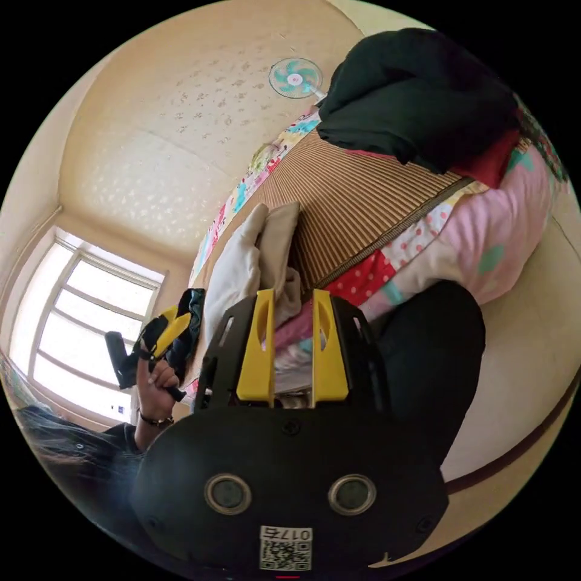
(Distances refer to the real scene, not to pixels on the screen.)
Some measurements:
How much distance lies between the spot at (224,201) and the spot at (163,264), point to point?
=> 1.08 m
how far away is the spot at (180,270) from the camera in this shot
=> 1.83 m
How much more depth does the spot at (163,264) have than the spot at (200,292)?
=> 0.93 m
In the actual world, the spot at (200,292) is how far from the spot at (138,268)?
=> 1.53 m
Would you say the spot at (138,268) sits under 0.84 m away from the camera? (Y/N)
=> N
